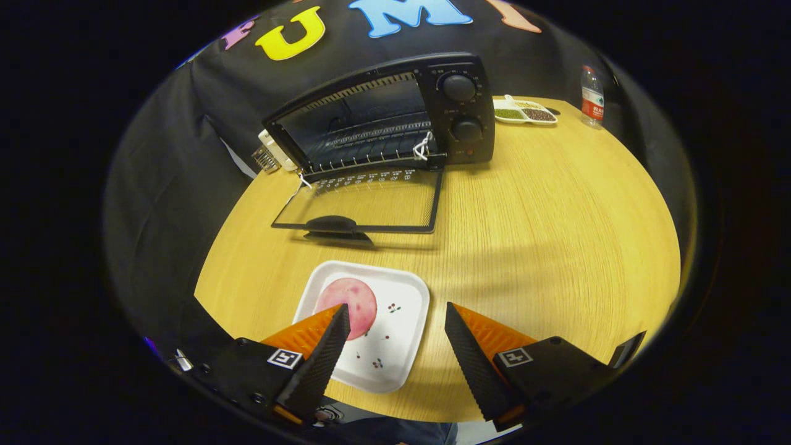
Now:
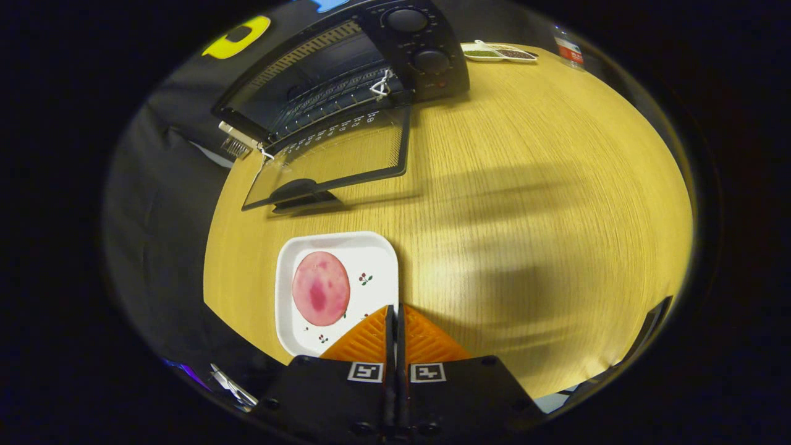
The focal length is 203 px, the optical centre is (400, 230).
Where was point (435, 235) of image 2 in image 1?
[444, 282]
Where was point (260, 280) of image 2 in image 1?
[271, 294]
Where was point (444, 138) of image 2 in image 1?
[463, 204]
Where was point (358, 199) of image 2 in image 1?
[385, 243]
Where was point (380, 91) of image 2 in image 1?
[420, 154]
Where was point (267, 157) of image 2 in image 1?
[303, 183]
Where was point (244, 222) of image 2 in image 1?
[264, 236]
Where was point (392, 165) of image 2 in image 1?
[424, 225]
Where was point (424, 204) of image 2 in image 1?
[439, 257]
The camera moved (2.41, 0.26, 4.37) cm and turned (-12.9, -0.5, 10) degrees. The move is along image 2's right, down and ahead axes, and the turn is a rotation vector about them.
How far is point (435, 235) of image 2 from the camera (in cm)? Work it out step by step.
In image 1: (444, 282)
Lens distortion: too large to triangulate
Estimated depth: about 16.0 cm
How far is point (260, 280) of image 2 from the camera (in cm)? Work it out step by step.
In image 1: (271, 294)
Lens distortion: too large to triangulate
Estimated depth: about 24.1 cm
